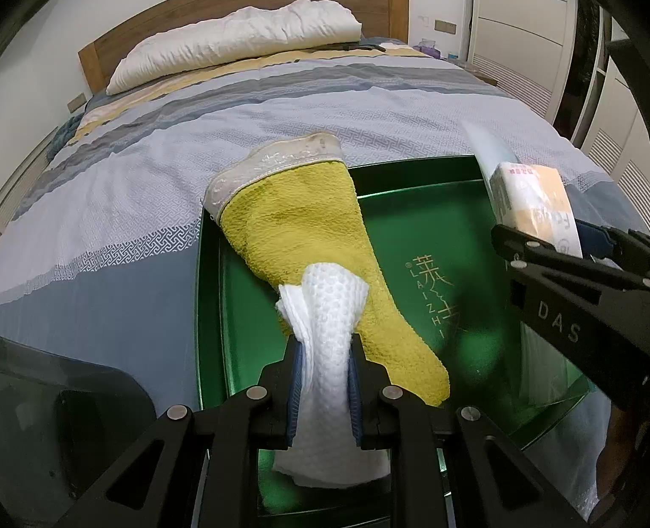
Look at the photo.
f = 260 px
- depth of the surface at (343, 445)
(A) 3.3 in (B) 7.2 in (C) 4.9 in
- A
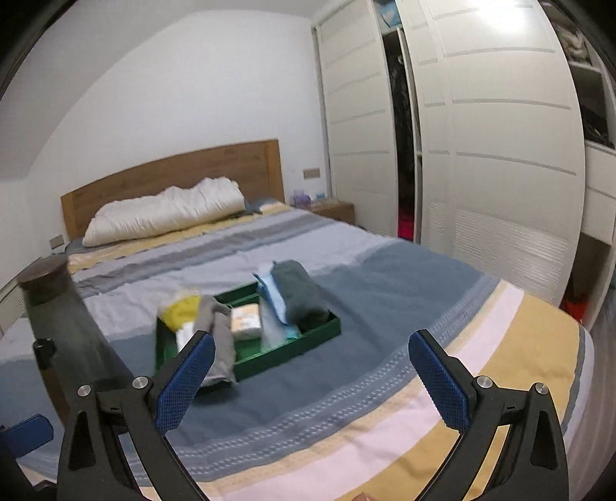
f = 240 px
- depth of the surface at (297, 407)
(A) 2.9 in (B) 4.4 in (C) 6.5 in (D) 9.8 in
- D
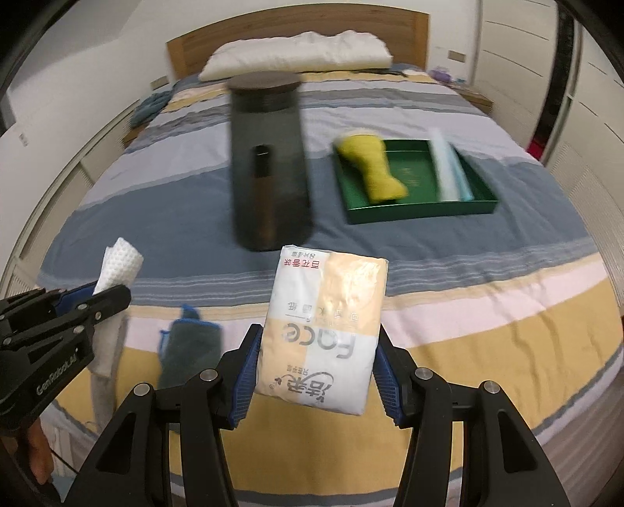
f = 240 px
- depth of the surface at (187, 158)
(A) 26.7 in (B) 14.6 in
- A
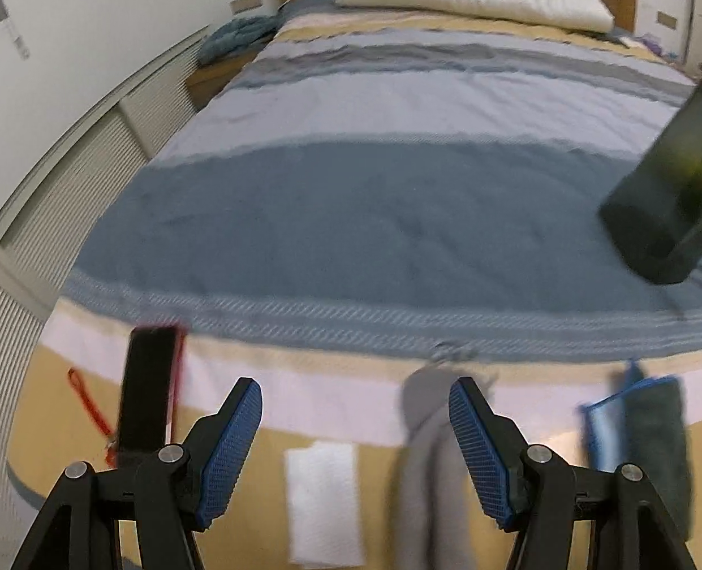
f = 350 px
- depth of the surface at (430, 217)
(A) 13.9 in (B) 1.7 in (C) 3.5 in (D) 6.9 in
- A
